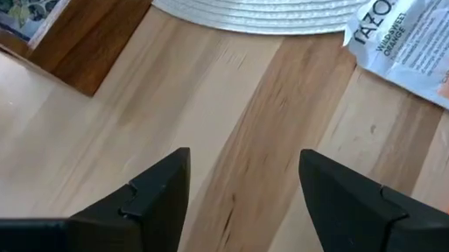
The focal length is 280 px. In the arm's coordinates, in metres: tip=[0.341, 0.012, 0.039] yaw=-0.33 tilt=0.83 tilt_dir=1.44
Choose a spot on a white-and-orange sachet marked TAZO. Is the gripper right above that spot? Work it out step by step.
White-and-orange sachet marked TAZO: pixel (432, 37)
Spot straight below the gripper: (260, 186)
Error right in the picture ≈ 0.095 m
Error up in the picture ≈ 0.069 m
Picture right, in the arm's axes = (cos(yaw), sin(yaw)) = (cos(-0.33), sin(-0.33)) = (0.946, -0.324)
Picture up, in the arm's axes = (-sin(yaw), cos(yaw)) = (0.324, 0.946)
Move = error right · picture right + error up · picture up = 0.095 · (0.946, -0.324) + 0.069 · (0.324, 0.946) = (0.112, 0.034) m
Target = tip + move = (0.341, 0.012) + (0.112, 0.034) = (0.453, 0.046) m
Length of the move = √(0.112² + 0.034²) = 0.117 m
Lined up (within 0.02 m)? 0.117 ≥ 0.02, so no
